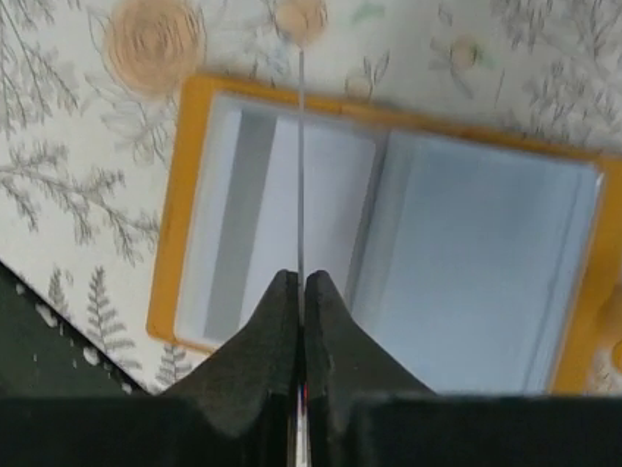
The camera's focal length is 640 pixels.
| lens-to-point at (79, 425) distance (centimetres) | 3.3 |
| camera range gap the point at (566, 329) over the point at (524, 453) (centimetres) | 18.6 |
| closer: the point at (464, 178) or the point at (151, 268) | point at (464, 178) |
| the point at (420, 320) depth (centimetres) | 22.8 |
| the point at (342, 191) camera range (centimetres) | 22.2 |
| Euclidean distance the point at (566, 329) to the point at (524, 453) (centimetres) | 20.3 |
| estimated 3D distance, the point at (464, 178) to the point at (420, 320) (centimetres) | 5.3 |
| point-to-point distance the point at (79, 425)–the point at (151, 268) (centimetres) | 22.4 |
